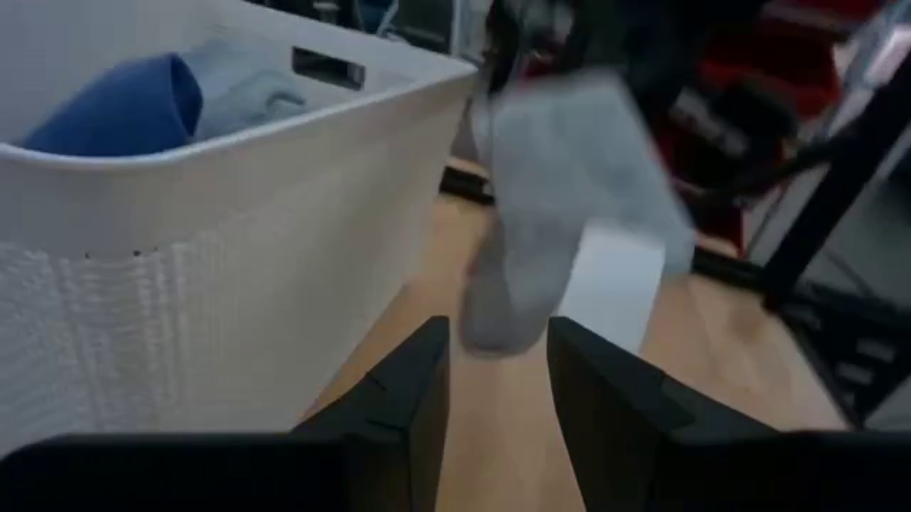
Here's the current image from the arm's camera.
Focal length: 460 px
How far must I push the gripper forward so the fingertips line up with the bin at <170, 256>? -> 0.9 in
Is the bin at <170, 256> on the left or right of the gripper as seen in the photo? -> Left
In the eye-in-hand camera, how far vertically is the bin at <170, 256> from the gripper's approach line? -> Up: 0.5 in
